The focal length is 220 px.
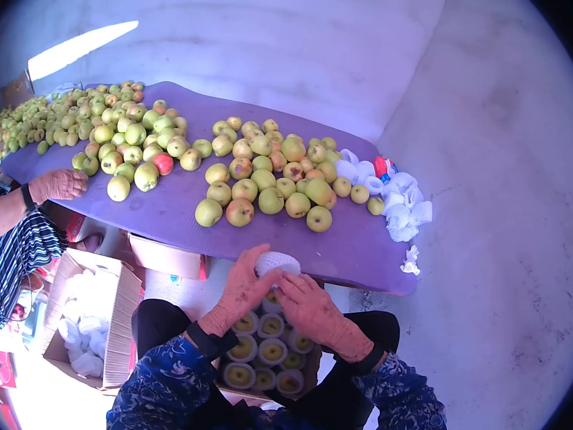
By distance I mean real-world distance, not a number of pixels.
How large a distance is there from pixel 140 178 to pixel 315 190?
44.7 centimetres

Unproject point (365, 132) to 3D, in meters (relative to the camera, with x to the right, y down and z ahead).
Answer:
(0.403, -0.419, 1.020)

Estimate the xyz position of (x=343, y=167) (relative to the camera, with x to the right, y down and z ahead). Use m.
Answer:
(0.188, -0.158, 0.704)

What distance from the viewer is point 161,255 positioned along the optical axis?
0.596 meters

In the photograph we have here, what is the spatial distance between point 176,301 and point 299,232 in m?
0.566

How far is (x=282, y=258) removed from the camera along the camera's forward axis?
385 millimetres

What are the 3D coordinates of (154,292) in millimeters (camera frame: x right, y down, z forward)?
(-511, 298, 708)

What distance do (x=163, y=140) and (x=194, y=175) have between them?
149mm

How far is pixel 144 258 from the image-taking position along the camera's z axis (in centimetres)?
61.6

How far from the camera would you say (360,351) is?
0.280 metres

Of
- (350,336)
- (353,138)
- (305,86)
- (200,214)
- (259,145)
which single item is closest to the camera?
(350,336)

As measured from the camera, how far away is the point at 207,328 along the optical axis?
0.274m

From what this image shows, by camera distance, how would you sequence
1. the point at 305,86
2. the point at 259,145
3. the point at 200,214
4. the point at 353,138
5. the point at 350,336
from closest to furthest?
the point at 350,336 → the point at 200,214 → the point at 259,145 → the point at 305,86 → the point at 353,138

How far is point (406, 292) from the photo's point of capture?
1.773ft

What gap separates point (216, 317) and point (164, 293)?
584mm

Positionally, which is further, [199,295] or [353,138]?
[353,138]

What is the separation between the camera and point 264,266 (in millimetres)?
372

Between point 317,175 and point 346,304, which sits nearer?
point 317,175

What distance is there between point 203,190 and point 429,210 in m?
0.657

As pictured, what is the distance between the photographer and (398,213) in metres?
0.642

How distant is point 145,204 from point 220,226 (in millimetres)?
209

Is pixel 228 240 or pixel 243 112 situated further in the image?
pixel 243 112

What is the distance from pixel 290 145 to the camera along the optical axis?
0.629 meters
